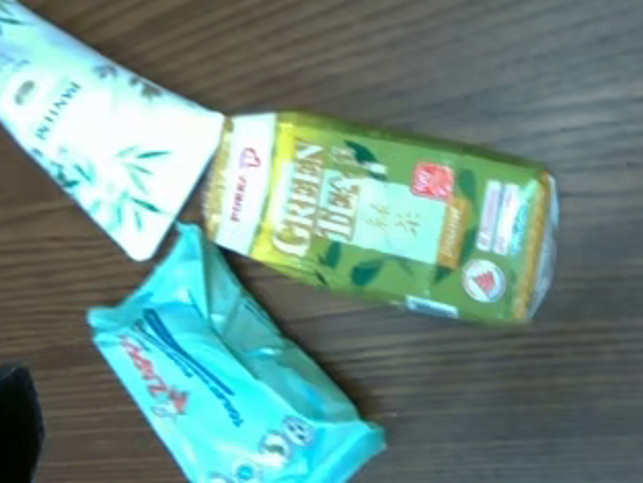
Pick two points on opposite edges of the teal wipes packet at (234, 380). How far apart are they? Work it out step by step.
Real size ~ 6.5 cm
Opposite edges: (164, 445), (284, 335)
Size in the image = sqrt((284 - 164)**2 + (445 - 335)**2) = 163 px
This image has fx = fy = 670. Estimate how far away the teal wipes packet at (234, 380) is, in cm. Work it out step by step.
Depth = focal length * real size / size in the image = 670 * 6.5 / 163 = 26.7 cm
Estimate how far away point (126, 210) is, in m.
0.301
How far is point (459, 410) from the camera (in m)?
0.269
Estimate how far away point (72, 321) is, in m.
0.321
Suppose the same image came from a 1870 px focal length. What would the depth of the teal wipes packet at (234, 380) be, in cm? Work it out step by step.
Depth = focal length * real size / size in the image = 1870 * 6.5 / 163 = 74.6 cm
